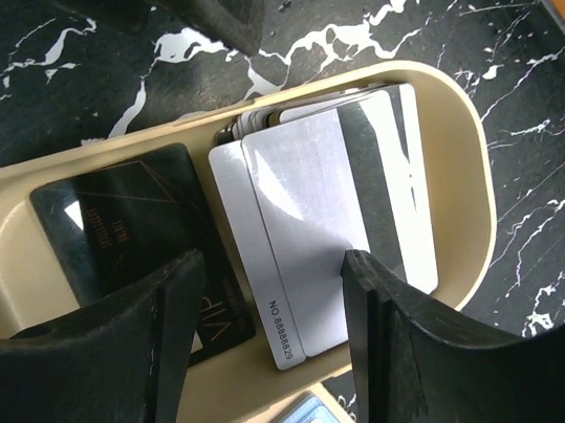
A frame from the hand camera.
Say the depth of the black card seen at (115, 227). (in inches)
5.9 inches
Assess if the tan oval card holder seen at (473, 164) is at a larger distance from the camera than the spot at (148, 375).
Yes
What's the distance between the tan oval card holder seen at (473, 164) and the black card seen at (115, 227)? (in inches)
5.3 inches
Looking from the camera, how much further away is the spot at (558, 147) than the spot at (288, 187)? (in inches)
3.2 inches
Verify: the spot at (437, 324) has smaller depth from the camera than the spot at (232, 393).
Yes
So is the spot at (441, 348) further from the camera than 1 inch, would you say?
Yes
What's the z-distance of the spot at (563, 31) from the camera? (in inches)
8.2 inches
